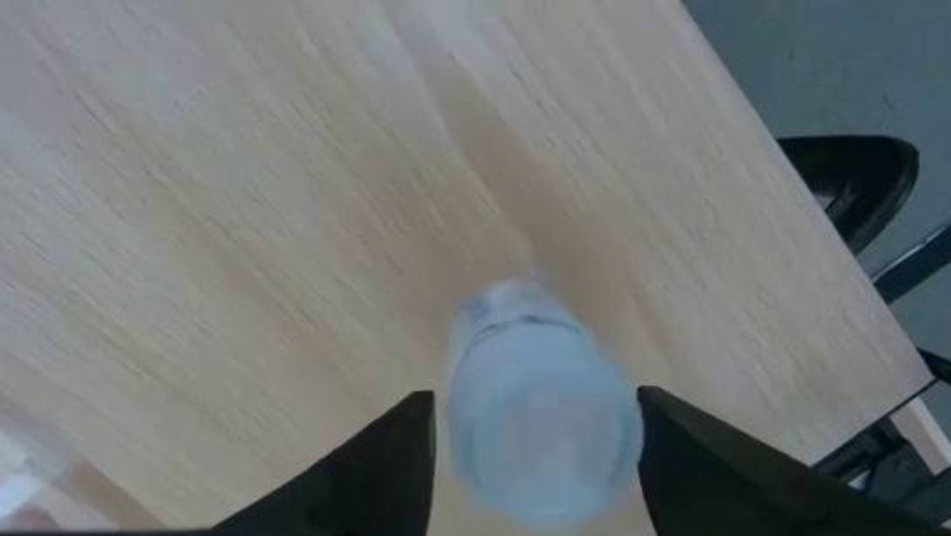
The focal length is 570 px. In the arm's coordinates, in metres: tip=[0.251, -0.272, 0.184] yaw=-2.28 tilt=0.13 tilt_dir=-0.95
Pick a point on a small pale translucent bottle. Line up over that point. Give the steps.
Small pale translucent bottle: at (540, 411)
Spot straight below the gripper: (534, 417)
Error right in the picture ≈ -0.002 m
Error up in the picture ≈ 0.008 m
Picture right, in the arm's axes = (cos(yaw), sin(yaw)) = (cos(-2.28), sin(-2.28)) = (-0.651, -0.759)
Picture up, in the arm's axes = (-sin(yaw), cos(yaw)) = (0.759, -0.651)
Move = error right × picture right + error up × picture up = -0.002 × (-0.651, -0.759) + 0.008 × (0.759, -0.651) = (0.007, -0.004) m
Goal = tip + move = (0.251, -0.272) + (0.007, -0.004) = (0.258, -0.276) m
Length of the move = √(0.007² + (-0.004)²) = 0.008 m
Lined up to begin with (within 0.02 m)? 0.008 < 0.02, so yes
